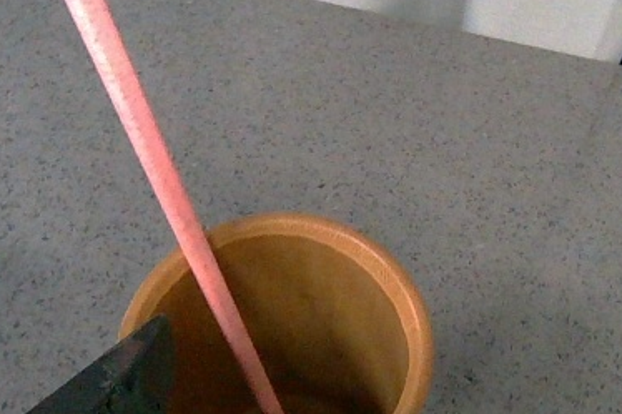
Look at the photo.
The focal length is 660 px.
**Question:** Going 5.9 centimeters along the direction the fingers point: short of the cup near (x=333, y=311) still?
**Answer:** yes

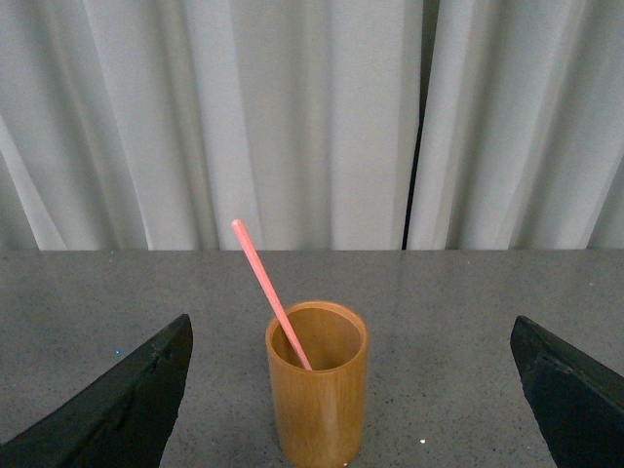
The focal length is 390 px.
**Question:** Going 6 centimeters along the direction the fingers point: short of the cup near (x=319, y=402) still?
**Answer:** yes

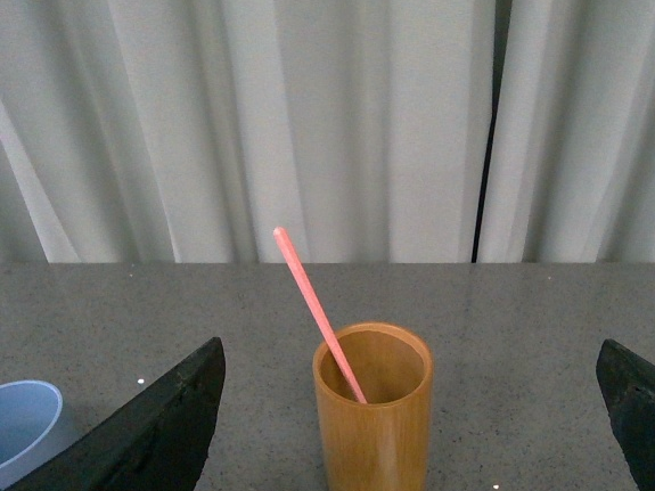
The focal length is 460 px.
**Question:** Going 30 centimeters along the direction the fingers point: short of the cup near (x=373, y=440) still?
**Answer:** no

